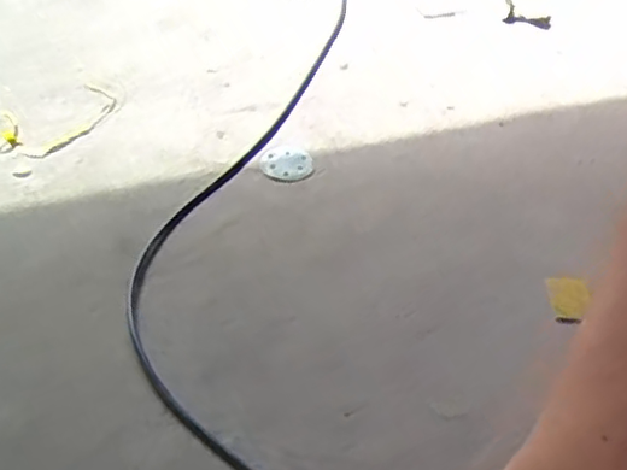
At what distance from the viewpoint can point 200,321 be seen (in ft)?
3.922

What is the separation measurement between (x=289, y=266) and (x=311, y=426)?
32.6 centimetres

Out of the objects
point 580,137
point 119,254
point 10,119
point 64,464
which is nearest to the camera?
point 64,464

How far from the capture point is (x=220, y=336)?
117.7cm

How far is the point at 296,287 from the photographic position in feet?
4.112

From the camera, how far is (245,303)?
1.226m

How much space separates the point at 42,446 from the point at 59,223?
1.431 feet

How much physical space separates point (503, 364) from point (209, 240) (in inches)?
21.68

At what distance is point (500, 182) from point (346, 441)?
0.743 meters

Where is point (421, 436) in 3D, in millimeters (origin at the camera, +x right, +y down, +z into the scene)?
(154, 289, 1045)

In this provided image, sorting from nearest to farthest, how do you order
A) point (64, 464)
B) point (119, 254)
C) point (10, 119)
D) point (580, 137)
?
point (64, 464) < point (119, 254) < point (10, 119) < point (580, 137)

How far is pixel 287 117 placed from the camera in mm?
1627

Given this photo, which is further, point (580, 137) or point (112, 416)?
point (580, 137)

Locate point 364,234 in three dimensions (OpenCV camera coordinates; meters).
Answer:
(0.096, -0.001, 1.382)

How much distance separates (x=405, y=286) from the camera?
1.296m

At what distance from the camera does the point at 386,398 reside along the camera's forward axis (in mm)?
1101

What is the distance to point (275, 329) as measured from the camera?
1185mm

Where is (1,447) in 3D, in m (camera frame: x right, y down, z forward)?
(-0.436, 0.298, 1.028)

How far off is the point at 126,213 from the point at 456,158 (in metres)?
0.712

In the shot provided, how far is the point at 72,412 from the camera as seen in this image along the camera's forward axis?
1064 mm

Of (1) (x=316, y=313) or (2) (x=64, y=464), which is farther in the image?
(1) (x=316, y=313)

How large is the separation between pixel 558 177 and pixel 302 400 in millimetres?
801

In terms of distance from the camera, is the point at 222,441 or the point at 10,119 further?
the point at 10,119
